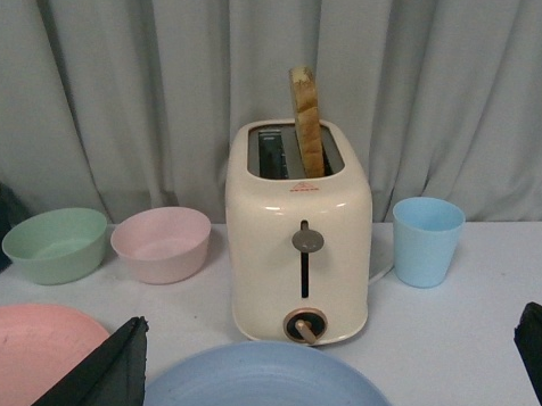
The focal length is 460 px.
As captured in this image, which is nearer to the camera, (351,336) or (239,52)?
(351,336)

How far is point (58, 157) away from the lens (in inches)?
22.52

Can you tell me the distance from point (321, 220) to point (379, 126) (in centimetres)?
23.4

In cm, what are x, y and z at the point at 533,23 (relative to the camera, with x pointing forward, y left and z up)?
(47.7, -27.7, 19.0)

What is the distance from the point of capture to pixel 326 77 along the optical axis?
1.673 feet

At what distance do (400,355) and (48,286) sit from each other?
0.401 m

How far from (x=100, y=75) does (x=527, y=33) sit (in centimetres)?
47.1

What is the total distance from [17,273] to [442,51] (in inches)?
21.94

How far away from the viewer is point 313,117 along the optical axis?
413 mm

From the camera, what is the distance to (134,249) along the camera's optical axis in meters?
0.571

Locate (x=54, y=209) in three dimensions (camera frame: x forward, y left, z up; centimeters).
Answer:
(62.5, 29.8, -1.0)

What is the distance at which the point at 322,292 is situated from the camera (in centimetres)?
38.6

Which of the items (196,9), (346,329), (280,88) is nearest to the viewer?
(346,329)

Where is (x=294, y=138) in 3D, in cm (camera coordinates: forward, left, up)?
(49.8, -2.6, 7.1)

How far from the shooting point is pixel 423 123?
0.534 metres

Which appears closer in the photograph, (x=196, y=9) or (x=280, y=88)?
(x=196, y=9)

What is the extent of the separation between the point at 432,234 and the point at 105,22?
40.6 cm

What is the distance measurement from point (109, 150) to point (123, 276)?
16.0cm

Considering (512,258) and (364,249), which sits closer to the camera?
(364,249)

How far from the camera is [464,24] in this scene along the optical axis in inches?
18.58

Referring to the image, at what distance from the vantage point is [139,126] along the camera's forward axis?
55.0 centimetres

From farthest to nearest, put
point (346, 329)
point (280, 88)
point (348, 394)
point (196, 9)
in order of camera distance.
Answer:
point (280, 88) → point (196, 9) → point (346, 329) → point (348, 394)

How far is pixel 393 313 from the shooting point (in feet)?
1.546
